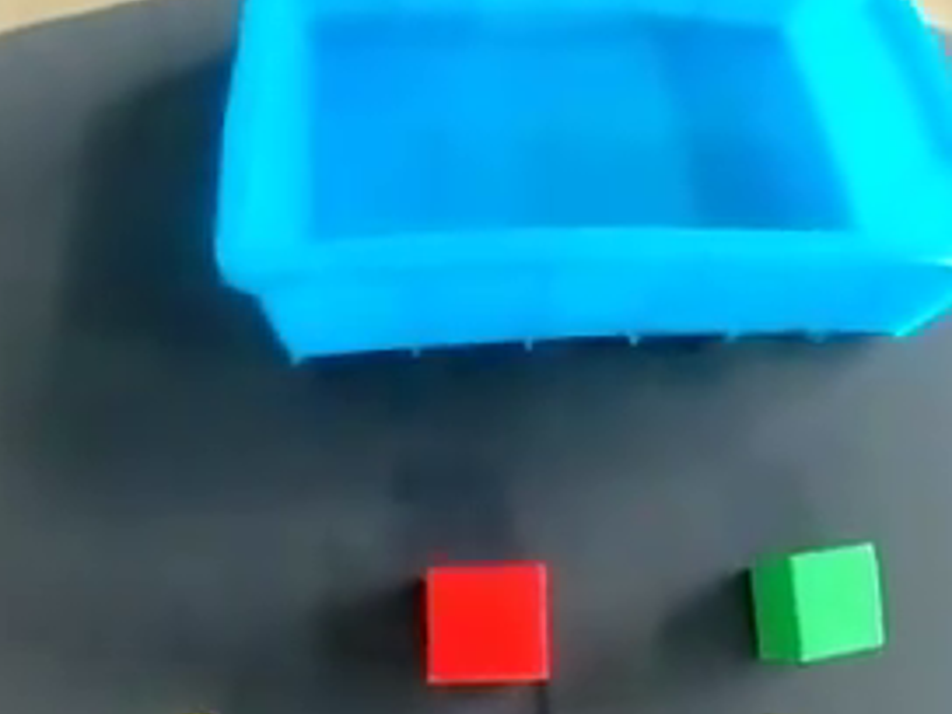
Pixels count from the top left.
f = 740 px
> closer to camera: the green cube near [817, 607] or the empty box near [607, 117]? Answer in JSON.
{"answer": "green cube"}
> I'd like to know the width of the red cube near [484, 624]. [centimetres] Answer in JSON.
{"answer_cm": 3.2}
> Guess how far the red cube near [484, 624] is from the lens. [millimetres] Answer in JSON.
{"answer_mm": 183}
